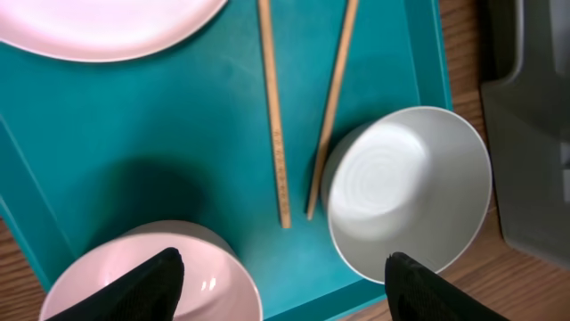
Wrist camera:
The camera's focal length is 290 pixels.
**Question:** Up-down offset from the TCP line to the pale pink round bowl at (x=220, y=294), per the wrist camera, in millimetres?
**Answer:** Down 106 millimetres.

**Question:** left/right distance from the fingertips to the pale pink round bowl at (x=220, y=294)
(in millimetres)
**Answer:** Left 47 millimetres.

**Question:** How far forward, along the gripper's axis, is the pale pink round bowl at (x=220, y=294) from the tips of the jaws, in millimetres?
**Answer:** 74 millimetres.

